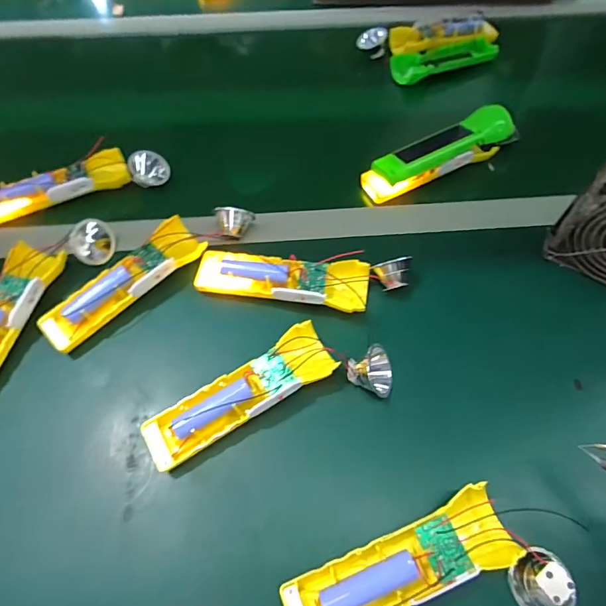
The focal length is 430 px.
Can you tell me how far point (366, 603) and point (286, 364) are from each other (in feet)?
0.566

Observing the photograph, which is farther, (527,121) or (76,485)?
(527,121)

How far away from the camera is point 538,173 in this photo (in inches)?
40.23

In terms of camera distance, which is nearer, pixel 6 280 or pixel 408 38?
pixel 6 280

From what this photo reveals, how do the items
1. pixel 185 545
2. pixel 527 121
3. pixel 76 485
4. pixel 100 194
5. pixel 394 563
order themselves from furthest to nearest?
pixel 527 121
pixel 100 194
pixel 76 485
pixel 185 545
pixel 394 563

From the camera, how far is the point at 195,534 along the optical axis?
31.7 cm

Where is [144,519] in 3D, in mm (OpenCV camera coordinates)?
(-121, 165, 324)

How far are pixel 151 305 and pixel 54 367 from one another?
99 mm

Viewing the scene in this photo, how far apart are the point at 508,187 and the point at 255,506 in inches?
41.37

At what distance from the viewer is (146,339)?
0.396m

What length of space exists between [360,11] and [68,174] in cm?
54.3

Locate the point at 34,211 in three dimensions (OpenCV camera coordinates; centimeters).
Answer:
(-30.3, -10.4, 48.0)

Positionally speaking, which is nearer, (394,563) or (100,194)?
(394,563)

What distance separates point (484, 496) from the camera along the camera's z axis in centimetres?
31.6

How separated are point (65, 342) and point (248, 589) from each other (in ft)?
0.831

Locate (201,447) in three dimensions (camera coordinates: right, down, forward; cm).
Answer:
(-8.1, 11.4, 33.8)

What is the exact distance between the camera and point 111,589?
0.303 metres

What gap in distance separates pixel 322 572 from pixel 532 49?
1097 millimetres

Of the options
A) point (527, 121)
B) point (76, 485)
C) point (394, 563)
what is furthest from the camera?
point (527, 121)

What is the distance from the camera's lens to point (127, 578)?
30.6 cm

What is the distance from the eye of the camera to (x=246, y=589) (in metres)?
0.300

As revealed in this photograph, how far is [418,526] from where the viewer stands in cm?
29.8

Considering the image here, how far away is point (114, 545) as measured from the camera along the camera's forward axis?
12.51 inches
